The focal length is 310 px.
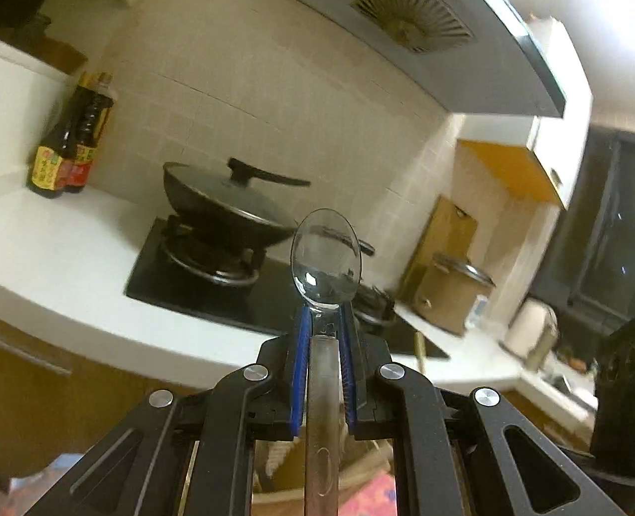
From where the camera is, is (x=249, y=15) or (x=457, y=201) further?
(x=457, y=201)

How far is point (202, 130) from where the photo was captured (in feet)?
2.512

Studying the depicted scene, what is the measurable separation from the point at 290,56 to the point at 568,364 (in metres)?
1.821

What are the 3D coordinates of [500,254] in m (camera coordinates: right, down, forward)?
(0.930, -0.004, 1.363)

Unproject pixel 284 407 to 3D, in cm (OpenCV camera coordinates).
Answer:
(-0.9, 3.8, 7.1)

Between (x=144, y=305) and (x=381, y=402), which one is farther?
(x=144, y=305)

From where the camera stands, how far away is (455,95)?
91.3 cm

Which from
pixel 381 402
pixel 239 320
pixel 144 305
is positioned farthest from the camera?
pixel 239 320

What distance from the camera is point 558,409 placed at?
0.657m

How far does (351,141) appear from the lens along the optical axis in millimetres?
953

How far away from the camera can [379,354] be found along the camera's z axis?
9.3 centimetres

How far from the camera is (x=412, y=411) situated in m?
0.065

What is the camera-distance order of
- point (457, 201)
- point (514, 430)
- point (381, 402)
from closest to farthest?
point (514, 430) < point (381, 402) < point (457, 201)

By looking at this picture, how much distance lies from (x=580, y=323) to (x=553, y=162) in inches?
34.05

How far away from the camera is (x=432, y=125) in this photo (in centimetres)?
104.9

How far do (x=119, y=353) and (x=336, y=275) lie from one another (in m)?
0.302

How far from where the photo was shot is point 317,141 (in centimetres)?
91.1

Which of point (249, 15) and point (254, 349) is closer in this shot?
point (254, 349)

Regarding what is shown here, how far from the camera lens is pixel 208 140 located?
0.784 metres

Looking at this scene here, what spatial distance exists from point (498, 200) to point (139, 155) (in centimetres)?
157.2

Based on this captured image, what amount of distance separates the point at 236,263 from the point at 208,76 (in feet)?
1.766

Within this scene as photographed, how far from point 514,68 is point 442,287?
2.425 ft

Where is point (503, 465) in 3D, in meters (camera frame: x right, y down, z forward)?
(0.037, 0.043, 0.043)
